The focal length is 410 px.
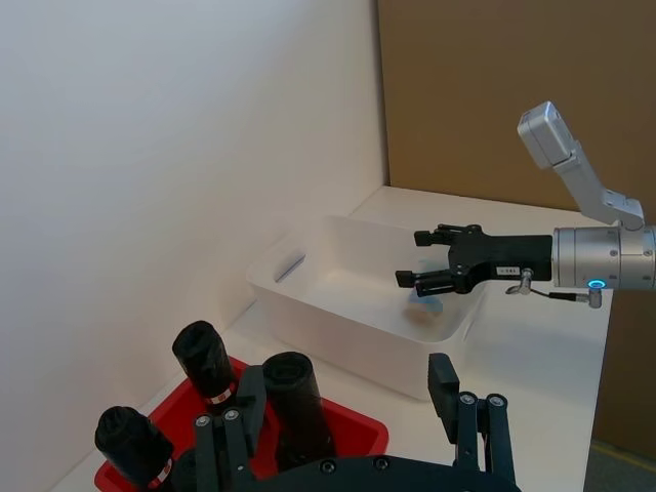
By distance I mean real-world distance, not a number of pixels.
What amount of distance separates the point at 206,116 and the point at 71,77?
0.167 m

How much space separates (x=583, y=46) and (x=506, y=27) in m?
0.126

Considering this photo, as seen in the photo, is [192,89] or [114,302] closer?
[114,302]

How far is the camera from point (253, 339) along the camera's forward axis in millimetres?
615

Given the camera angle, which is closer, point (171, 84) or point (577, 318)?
point (171, 84)

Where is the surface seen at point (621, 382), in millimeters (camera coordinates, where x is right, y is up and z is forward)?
(665, -325, 912)

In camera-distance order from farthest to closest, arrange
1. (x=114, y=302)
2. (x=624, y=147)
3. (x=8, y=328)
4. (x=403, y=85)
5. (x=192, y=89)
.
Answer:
(x=403, y=85) → (x=624, y=147) → (x=192, y=89) → (x=114, y=302) → (x=8, y=328)

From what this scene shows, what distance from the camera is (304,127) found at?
710 mm

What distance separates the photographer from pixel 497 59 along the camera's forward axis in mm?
721

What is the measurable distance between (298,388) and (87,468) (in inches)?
13.00

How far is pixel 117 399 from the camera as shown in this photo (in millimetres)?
502

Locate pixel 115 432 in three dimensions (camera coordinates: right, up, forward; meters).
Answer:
(-0.171, -0.153, 0.320)

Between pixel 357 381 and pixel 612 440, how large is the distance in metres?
0.887

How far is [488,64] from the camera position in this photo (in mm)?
732

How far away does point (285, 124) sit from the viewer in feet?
2.186

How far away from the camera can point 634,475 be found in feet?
3.182

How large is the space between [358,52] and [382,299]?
1.614 feet

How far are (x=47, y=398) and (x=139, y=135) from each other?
1.001ft

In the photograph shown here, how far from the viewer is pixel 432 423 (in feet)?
1.494

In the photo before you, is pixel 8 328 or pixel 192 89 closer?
pixel 8 328

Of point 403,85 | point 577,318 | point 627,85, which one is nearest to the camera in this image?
point 577,318

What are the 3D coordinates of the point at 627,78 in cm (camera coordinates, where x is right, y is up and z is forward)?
(47.2, 25.7, 63.4)

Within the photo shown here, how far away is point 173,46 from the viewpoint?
1.570 feet
